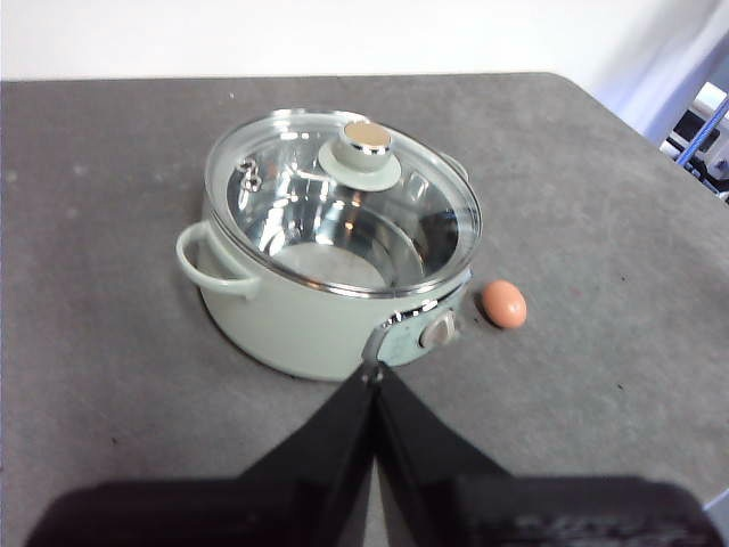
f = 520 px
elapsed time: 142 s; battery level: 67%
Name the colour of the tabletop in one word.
Grey
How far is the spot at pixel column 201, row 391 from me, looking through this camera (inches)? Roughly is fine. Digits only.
17
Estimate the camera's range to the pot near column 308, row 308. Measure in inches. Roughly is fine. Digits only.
15
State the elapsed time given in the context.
The elapsed time is 142 s.
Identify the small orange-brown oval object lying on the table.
It is an egg.
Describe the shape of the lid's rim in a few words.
Round, like a circle
